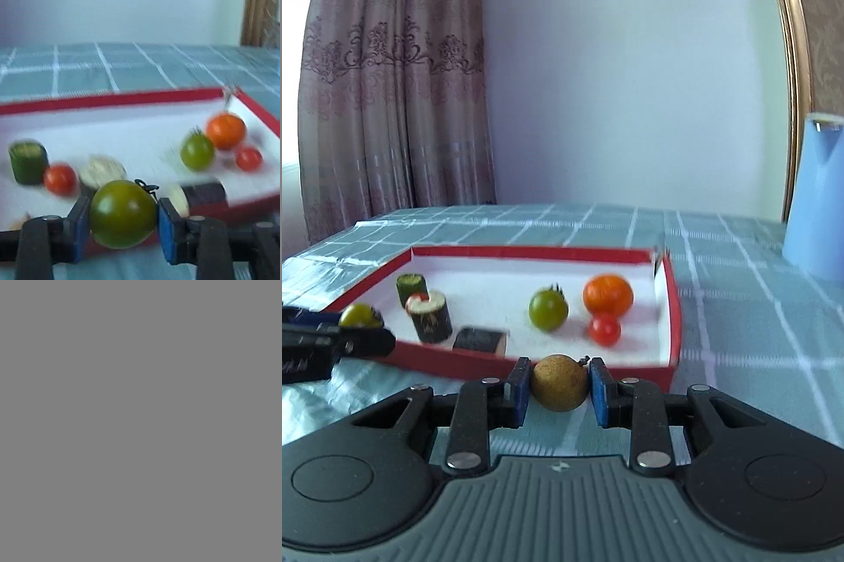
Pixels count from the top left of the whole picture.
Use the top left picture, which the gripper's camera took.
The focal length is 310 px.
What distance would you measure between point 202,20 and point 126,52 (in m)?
0.626

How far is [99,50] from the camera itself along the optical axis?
0.625 metres

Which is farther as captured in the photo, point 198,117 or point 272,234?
point 198,117

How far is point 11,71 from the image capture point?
0.495 m

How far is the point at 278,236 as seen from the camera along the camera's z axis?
0.088 metres

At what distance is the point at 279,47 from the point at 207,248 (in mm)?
1158

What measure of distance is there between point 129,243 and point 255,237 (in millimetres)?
66

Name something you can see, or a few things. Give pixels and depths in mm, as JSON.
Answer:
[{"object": "green tomato", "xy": [123, 214], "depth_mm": 136}]

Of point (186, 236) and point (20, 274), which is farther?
point (186, 236)

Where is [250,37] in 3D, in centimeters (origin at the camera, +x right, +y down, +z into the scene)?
(39.8, -36.2, 102.8)

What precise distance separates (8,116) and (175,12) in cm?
95.1

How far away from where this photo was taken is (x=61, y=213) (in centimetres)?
23.3

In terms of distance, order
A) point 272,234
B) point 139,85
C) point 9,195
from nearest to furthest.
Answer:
point 272,234, point 9,195, point 139,85

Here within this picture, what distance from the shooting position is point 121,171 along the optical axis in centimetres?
23.1

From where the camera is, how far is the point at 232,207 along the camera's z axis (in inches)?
8.25

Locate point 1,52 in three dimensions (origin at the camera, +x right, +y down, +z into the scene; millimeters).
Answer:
(-292, -184, 596)

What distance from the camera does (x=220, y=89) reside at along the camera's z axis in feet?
1.296

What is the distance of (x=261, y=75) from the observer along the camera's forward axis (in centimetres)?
57.4
